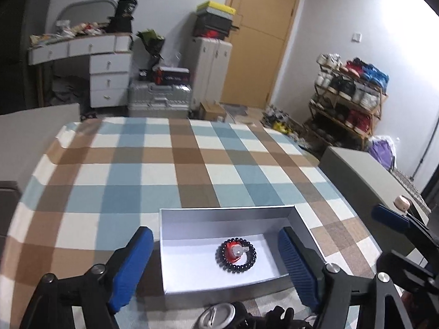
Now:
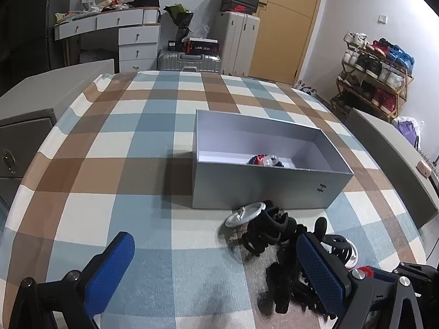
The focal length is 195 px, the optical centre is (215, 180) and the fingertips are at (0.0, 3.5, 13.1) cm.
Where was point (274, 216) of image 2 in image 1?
[243, 327]
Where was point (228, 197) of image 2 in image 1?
[199, 302]
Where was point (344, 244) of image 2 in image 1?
out of view
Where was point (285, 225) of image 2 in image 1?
out of view
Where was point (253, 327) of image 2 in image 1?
out of view
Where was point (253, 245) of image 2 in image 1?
out of view
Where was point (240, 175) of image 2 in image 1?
[208, 292]
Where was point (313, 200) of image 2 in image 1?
[283, 286]
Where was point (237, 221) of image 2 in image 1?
[209, 328]
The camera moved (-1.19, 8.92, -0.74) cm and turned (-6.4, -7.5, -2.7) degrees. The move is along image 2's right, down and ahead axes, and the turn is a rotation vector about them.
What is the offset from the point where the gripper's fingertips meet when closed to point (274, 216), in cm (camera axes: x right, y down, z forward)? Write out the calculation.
In image 1: (243, 327)
Lens distortion: too large to triangulate
Depth: about 15.7 cm
Right of the camera: about 5.0 cm
Down from the camera: about 3.1 cm
Offset = (right, down, depth) - fingertips = (5.0, 3.1, 15.7) - (0.0, 3.5, 13.1) = (5.0, -0.4, 2.6) cm
Between the fingers? no
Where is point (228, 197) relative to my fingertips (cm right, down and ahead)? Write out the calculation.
In image 1: (199, 302)
Lens distortion: too large to triangulate
Depth: about 19.3 cm
Right of the camera = (x - centre x) * depth / focal length = (228 - 215) * 19.3 / 195 = 1.3 cm
Down from the camera = (y - centre y) * depth / focal length = (197 - 180) * 19.3 / 195 = 1.7 cm
Offset = (right, down, depth) - fingertips = (1.3, 1.7, 19.3) - (0.0, 3.5, 13.1) = (1.3, -1.8, 6.2) cm
Between the fingers? no
